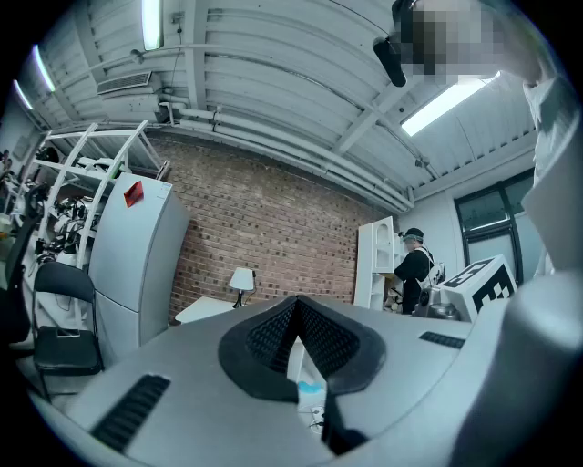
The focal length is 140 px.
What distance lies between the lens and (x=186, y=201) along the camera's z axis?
1.26 m

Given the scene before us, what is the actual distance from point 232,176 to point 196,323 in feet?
5.70

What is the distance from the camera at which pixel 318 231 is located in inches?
69.37

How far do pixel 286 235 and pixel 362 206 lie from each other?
148.9 cm

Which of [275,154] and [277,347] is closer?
[277,347]

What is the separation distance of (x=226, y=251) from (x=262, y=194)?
76.9 cm

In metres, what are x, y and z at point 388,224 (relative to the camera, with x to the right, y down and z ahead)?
(1.171, -0.082, 1.467)

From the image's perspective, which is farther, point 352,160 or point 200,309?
point 352,160

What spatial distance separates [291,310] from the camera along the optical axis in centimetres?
9.5

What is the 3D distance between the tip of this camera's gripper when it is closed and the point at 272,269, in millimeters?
1402

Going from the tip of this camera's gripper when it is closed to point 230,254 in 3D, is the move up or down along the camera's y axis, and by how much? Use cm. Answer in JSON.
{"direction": "down", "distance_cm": 17.6}

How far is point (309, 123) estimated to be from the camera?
153.7 cm

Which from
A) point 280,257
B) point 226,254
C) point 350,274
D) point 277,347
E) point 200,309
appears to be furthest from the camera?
point 350,274

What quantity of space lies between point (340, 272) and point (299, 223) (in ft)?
2.79

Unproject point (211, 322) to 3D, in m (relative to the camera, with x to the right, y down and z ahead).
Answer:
(-0.047, 0.053, 0.065)

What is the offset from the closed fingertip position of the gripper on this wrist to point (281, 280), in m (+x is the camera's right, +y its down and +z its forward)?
(-0.115, 0.483, 1.347)

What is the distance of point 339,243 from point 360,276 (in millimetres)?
531

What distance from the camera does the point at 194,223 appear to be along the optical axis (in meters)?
1.26

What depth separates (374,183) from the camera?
196.1 cm

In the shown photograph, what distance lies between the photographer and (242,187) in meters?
1.52

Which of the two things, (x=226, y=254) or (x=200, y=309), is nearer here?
(x=200, y=309)

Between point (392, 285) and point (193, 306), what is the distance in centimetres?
258.5

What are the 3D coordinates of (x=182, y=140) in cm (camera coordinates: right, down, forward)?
(-145.5, -122.4, 134.8)

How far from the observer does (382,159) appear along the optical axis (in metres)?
1.84

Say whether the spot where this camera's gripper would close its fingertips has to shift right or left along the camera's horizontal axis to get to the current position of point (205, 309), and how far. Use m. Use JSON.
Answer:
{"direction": "left", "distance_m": 0.654}

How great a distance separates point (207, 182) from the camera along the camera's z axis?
1.38m

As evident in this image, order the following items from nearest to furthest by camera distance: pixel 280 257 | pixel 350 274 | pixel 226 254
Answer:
1. pixel 226 254
2. pixel 280 257
3. pixel 350 274
